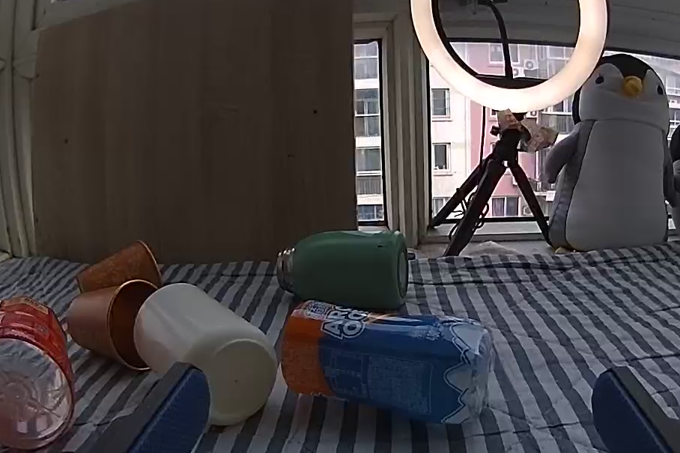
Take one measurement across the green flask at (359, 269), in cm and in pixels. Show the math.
Physical size ≈ 13.1 cm
Opposite edges: (276, 268), (407, 271)
Size in pixels = √((407 − 276)² + (271 − 268)²) = 131 px
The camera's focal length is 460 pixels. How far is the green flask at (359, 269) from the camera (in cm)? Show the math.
Depth = focal length × physical size / size in pixels = 460 × 13.1 / 131 = 46.0 cm
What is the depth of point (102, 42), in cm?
55.8
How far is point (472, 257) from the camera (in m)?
0.56
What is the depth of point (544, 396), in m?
0.29
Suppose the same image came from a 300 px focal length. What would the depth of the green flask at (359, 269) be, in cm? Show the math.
Depth = focal length × physical size / size in pixels = 300 × 13.1 / 131 = 30.0 cm
